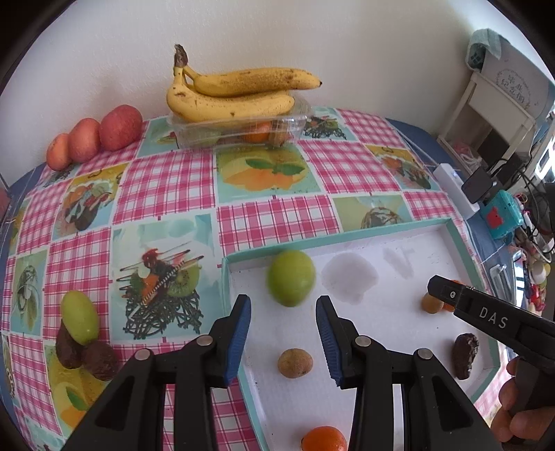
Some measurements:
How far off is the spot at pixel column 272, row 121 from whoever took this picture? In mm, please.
Approximately 218 mm.
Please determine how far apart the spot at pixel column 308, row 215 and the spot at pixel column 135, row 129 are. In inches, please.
It comes to 11.6 in.
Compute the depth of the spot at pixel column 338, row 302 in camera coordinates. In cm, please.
17.6 cm, roughly.
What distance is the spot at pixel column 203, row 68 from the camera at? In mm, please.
Roughly 247 mm from the viewpoint.
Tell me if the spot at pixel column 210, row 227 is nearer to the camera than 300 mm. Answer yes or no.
yes
